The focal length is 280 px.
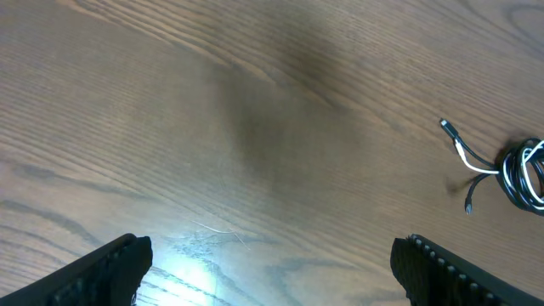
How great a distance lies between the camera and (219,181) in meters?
0.324

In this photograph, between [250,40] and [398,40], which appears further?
[398,40]

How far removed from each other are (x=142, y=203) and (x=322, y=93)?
0.835 ft

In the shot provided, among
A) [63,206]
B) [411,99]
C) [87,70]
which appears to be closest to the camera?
[63,206]

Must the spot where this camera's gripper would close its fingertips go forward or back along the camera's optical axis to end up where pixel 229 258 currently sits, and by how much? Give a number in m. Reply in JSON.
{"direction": "forward", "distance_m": 0.217}

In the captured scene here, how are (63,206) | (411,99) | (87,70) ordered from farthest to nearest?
(411,99) → (87,70) → (63,206)

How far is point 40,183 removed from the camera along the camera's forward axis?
299mm

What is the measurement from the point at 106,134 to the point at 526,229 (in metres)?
0.544

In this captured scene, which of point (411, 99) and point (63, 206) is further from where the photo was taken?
point (411, 99)

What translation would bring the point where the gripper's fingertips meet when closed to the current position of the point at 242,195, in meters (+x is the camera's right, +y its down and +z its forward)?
(-0.036, 0.016, 0.229)

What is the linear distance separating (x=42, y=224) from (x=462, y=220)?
497 mm

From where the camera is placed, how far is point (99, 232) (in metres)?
0.299

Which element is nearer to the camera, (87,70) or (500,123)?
(87,70)

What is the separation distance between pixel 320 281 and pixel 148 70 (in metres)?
0.325

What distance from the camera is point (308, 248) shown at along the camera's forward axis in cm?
32.5

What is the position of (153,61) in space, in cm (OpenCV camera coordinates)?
(-14.8, -11.2, 33.6)

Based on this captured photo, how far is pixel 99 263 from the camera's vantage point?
0.246ft

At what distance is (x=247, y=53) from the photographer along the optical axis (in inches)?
13.88

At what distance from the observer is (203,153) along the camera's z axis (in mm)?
327

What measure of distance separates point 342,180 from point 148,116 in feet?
0.806

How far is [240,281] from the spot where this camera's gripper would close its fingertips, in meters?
0.245

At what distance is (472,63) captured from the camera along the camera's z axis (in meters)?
0.392

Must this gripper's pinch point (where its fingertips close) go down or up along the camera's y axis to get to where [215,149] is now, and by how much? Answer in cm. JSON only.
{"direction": "up", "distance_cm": 3.9}

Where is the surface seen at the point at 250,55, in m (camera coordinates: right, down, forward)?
(-0.030, -0.125, 0.352)

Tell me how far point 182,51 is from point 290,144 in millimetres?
178

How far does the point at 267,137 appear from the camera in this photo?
33.9cm

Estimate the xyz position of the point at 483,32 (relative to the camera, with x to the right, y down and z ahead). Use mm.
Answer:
(307, -177, 401)
